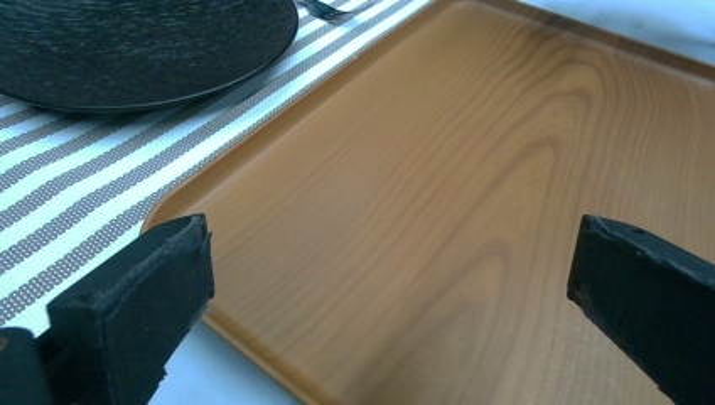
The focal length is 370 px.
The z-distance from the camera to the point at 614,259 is 7.6 centimetres.
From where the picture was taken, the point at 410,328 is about 15.5 centimetres away.
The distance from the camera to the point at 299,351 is 14.5 centimetres.
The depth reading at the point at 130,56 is 25.2 centimetres.
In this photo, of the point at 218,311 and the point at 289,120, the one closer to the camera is the point at 218,311.
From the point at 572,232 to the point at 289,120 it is 17.2 centimetres.
